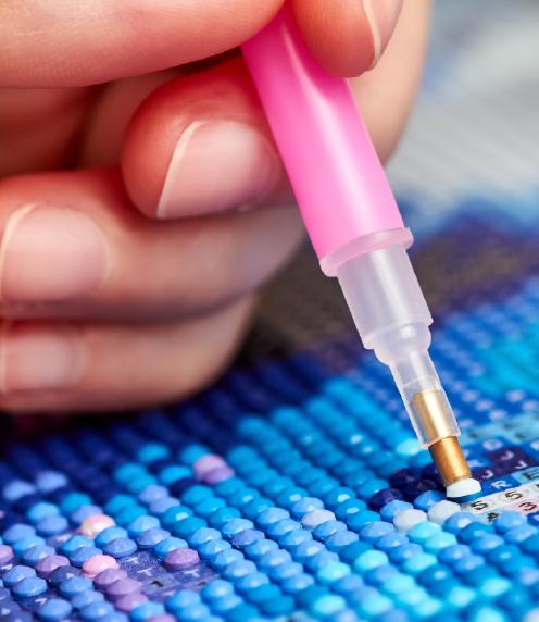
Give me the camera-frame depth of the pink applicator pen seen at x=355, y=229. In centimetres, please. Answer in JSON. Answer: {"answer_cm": 14.2}
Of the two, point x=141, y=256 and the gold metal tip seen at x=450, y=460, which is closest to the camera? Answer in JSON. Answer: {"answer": "gold metal tip seen at x=450, y=460"}
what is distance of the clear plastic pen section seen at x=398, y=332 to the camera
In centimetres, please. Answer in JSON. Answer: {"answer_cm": 14.1}
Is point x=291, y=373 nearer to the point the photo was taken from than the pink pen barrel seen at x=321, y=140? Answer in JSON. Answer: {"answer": false}
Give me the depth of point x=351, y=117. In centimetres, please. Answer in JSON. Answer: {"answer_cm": 14.4}
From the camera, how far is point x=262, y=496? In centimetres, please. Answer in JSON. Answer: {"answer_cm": 14.8}
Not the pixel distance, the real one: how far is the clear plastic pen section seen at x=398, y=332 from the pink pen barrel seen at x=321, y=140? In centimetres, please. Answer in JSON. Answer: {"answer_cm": 1.8}
